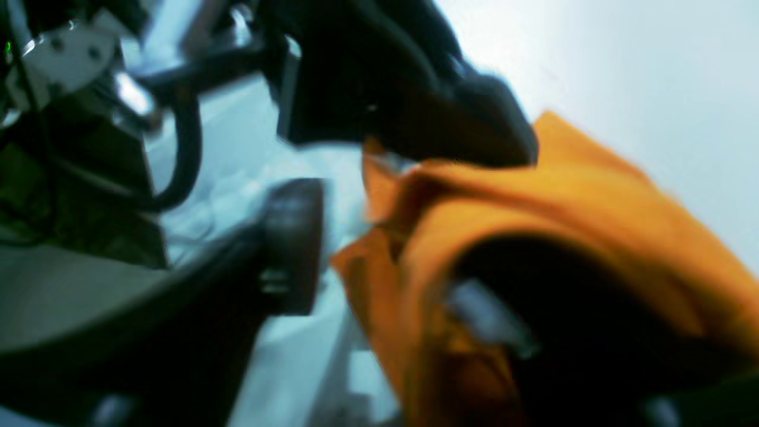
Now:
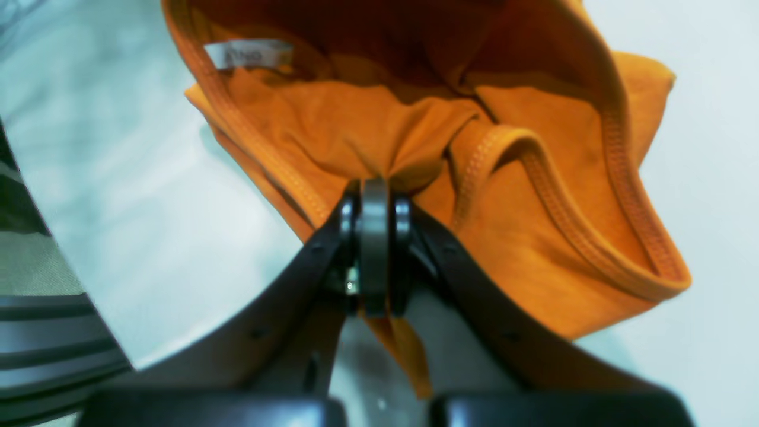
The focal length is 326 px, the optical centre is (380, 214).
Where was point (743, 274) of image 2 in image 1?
out of view
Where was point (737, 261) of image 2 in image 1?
out of view
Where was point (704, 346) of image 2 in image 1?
out of view
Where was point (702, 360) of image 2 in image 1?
out of view
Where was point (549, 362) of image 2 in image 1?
on the gripper
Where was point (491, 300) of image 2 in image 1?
on the gripper
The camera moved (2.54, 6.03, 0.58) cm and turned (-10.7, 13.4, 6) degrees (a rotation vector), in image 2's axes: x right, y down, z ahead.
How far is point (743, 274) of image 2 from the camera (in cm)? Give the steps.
In image 1: out of view, so can't triangulate
Depth by eye: about 18.8 cm
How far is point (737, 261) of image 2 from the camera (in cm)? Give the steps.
In image 1: out of view, so can't triangulate
Depth by eye: about 18.9 cm
